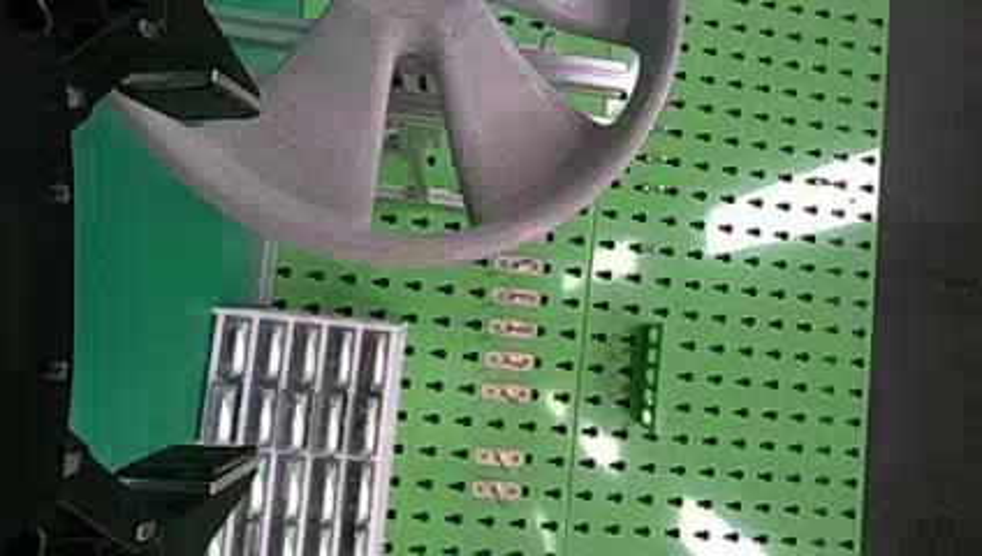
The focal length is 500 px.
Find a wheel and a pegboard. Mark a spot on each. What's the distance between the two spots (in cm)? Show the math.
Wheel: pixel (281, 167), depth ~ 24.2 cm
Pegboard: pixel (721, 249), depth ~ 83.0 cm
Offset across the image ~ 48.3 cm
Depth offset = 83.0 - 24.2 = 58.8 cm
Total distance = sqrt(offset across the image**2 + depth offset**2) = sqrt(48.3**2 + 58.8**2) = 76.1 cm
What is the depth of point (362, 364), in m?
0.624
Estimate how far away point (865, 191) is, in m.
0.862
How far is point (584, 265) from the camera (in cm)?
80.7
